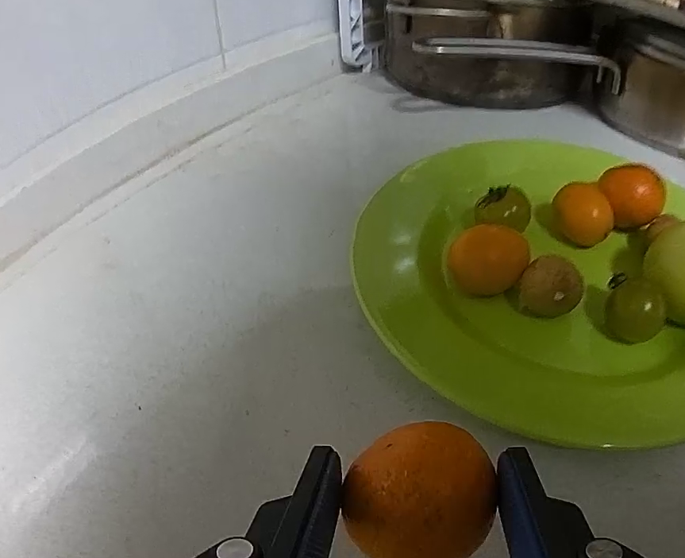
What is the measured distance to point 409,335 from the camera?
0.624 ft

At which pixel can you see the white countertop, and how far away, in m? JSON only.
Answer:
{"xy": [107, 353], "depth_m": 0.228}

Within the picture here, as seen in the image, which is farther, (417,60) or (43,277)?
(417,60)

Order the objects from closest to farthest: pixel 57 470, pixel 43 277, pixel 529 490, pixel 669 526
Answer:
1. pixel 529 490
2. pixel 669 526
3. pixel 57 470
4. pixel 43 277

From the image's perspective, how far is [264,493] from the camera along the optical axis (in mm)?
166

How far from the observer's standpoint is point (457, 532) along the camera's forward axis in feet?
0.317

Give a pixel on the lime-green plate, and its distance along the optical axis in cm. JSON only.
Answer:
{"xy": [552, 401], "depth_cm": 16.3}

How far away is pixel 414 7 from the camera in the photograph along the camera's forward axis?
0.343 meters

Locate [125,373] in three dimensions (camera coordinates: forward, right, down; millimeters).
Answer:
(217, -106, 42)

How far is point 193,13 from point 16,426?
12.77 inches

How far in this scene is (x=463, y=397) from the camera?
0.163m

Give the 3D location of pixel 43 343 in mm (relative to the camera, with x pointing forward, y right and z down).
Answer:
(240, -172, 31)

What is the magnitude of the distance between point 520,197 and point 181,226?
20.3 cm

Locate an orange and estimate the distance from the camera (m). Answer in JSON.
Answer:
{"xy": [418, 496], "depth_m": 0.099}

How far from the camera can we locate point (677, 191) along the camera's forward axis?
247 mm

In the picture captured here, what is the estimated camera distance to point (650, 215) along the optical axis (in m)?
0.223

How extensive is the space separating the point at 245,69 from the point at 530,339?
334 mm

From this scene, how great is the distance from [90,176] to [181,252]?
13.1 cm

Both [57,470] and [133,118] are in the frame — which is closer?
[57,470]

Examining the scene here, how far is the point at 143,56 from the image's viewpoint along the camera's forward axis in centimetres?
33.8
